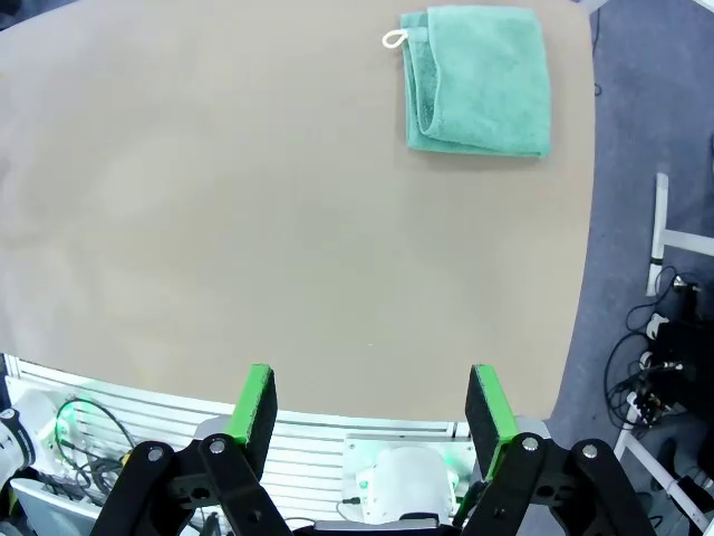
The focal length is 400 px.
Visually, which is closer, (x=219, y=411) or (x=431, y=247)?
(x=431, y=247)

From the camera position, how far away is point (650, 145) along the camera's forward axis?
1.273 meters

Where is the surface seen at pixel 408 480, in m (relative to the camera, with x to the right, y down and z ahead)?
(0.082, 0.330, 0.597)

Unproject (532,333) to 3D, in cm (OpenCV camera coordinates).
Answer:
(22.8, 7.4, 49.4)

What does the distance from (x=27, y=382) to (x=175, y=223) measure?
2.105 ft

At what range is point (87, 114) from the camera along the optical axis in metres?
0.451

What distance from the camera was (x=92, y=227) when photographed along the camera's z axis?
481mm

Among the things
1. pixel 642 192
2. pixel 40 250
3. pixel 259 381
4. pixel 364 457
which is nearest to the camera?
pixel 259 381

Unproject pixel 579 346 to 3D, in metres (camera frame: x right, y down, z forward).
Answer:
(0.880, 0.277, 1.431)

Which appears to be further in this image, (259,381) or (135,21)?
(135,21)

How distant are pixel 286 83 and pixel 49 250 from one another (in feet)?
1.416

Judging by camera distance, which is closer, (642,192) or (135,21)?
(135,21)

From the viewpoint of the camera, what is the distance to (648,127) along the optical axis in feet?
4.137

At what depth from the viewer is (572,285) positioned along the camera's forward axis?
0.482 meters

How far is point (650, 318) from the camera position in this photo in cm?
139.6

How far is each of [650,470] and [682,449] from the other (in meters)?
0.662

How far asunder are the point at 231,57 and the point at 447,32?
0.266m

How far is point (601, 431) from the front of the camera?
1498 millimetres

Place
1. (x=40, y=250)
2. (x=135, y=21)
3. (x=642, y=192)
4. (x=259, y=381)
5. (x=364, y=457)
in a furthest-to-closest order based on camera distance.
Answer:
(x=642, y=192) > (x=364, y=457) > (x=40, y=250) > (x=135, y=21) > (x=259, y=381)

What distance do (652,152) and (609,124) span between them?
0.778 feet

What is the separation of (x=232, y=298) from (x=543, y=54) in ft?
1.618

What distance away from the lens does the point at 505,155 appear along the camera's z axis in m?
0.453

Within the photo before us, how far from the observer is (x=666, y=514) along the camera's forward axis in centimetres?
161.0
